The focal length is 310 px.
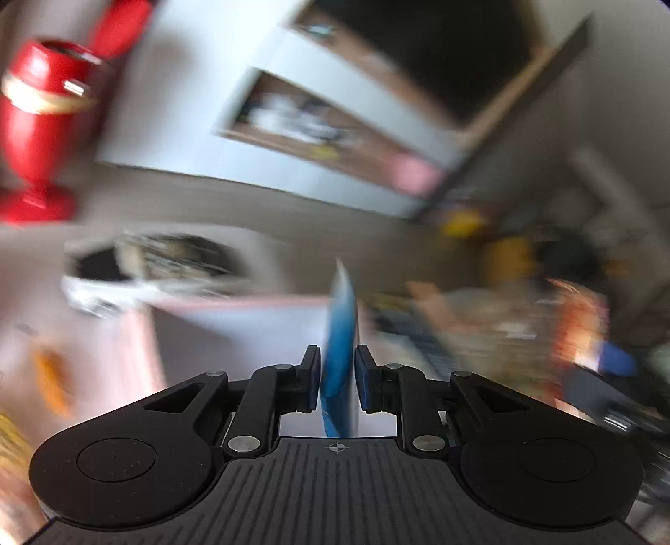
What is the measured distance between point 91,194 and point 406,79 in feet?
5.375

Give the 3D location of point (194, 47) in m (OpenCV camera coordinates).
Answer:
(-0.485, -0.789, 0.781)

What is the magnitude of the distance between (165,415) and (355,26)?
5.107 ft

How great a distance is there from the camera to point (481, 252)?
3563 mm

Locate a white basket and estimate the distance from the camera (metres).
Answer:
(138, 277), 0.201 metres

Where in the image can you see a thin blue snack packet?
(341, 336)

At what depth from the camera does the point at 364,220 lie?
6.733ft

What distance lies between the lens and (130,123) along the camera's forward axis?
88.0 centimetres

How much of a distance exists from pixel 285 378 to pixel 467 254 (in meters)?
3.342

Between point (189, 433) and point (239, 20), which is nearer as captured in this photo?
point (189, 433)

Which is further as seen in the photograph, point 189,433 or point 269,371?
point 269,371

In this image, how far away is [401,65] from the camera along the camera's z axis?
1382 mm

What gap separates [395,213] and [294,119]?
114.5 cm

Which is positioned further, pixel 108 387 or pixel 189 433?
pixel 108 387

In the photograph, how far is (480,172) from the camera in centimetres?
250.9

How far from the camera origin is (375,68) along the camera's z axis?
1351mm

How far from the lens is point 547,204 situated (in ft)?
12.246

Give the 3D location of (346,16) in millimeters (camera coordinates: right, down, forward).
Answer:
(46, -1138, 1025)

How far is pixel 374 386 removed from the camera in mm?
108
